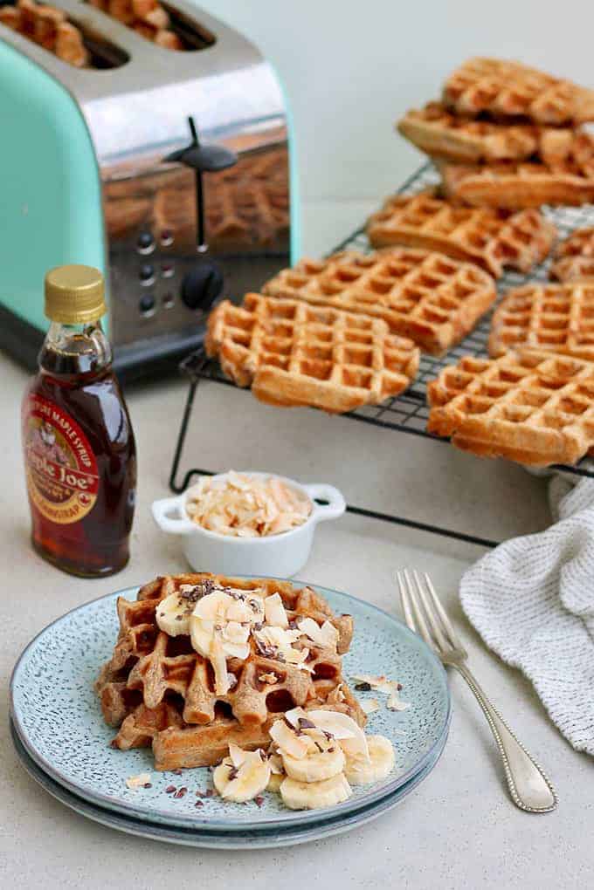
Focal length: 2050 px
Width-wise, the square waffle located at (186, 687) comes in at one hundred fifteen millimetres.
The overall length of the bottle of maple syrup works out to one hundred sixty millimetres.
The depth at the stacked plate located at (161, 813) is eight hundred ninety-four millimetres.
The real-world width of the bottle of maple syrup is close to fifty-seven millimetres.
